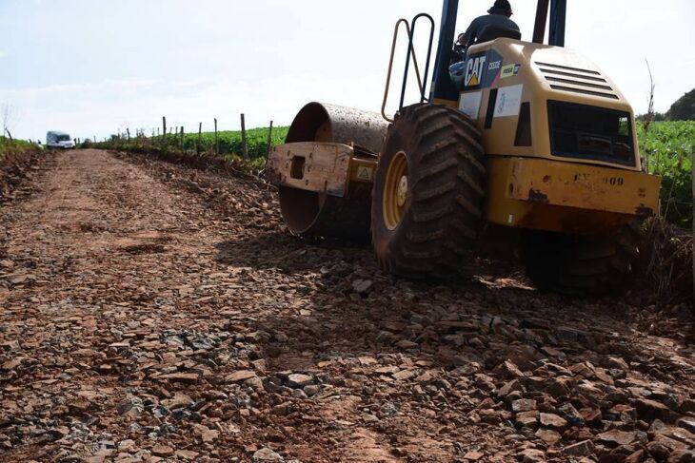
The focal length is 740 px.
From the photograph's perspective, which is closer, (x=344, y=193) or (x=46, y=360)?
(x=46, y=360)

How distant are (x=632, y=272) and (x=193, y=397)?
4814 millimetres

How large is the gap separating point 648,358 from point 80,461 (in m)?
3.45

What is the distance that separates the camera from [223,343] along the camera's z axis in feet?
14.6

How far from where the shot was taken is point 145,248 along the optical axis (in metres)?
7.78

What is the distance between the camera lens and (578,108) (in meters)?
5.73

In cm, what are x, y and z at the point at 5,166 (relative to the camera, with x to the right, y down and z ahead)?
(-990, -187, 2139)

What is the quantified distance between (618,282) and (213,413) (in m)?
4.20

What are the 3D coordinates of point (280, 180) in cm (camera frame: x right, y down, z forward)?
(-84, -64, 921)

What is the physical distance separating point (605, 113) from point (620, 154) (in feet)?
1.12

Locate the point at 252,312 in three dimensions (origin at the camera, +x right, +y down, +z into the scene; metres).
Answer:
(-0.67, 0.57, 5.20)

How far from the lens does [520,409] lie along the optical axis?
11.6 ft

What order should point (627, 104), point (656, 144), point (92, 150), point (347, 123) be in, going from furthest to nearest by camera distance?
1. point (92, 150)
2. point (656, 144)
3. point (347, 123)
4. point (627, 104)

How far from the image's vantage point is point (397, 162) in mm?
6621

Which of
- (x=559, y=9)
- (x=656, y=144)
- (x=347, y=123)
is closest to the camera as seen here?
(x=559, y=9)

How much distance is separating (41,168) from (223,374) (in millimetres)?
20130

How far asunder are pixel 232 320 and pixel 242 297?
73 cm

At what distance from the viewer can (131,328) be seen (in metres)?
4.72

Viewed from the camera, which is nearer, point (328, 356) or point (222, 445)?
point (222, 445)

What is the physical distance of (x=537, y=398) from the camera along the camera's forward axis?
11.9ft

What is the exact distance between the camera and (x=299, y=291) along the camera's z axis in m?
5.98

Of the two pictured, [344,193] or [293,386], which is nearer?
[293,386]

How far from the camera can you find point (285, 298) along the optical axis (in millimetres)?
5719
